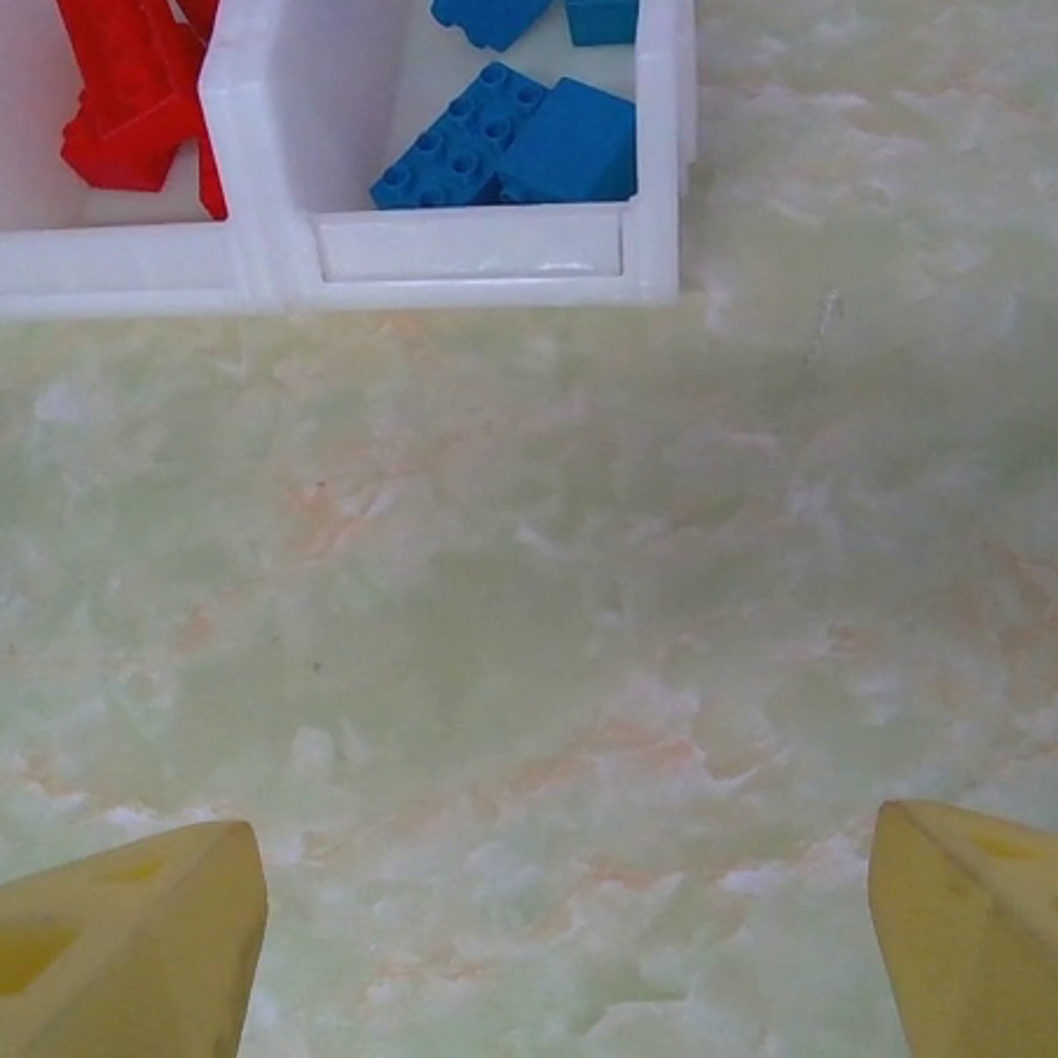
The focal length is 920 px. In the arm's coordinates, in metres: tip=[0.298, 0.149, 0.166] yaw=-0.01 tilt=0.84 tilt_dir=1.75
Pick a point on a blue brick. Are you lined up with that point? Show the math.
Blue brick: at (569, 155)
Where the gripper would land if it went straight down: (690, 859)
Offset right in the picture ~ -0.017 m
Offset up in the picture ~ 0.196 m
Picture right, in the arm's axes = (cos(yaw), sin(yaw)) = (cos(-0.01), sin(-0.01)) = (1.000, -0.010)
Picture up, in the arm's axes = (-sin(yaw), cos(yaw)) = (0.010, 1.000)
Move = offset right * picture right + offset up * picture up = -0.017 * (1.000, -0.010) + 0.196 * (0.010, 1.000) = (-0.015, 0.196) m
Target = tip + move = (0.298, 0.149) + (-0.015, 0.196) = (0.283, 0.345) m
Length of the move = sqrt((-0.015)**2 + 0.196**2) = 0.197 m
Lined up (within 0.02 m)? 0.197 >= 0.02, so no
